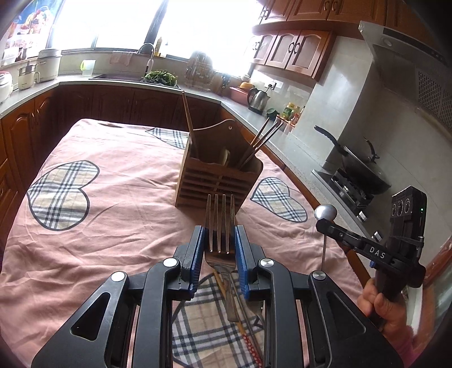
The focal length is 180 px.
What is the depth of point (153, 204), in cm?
32.9
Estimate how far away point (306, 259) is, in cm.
33.6
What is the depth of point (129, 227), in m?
0.27
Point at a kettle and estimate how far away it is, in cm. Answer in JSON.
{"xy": [258, 98], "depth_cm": 145.8}
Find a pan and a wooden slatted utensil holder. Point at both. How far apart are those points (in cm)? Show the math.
Pan: pixel (366, 174), depth: about 53.1 cm
Wooden slatted utensil holder: pixel (204, 174), depth: about 31.7 cm
Difference in the image plane: about 64.8 cm
Depth difference = 53.1 - 31.7 = 21.4 cm
Total distance = sqrt(difference in the image plane^2 + depth difference^2) = sqrt(64.8^2 + 21.4^2) = 68.2 cm
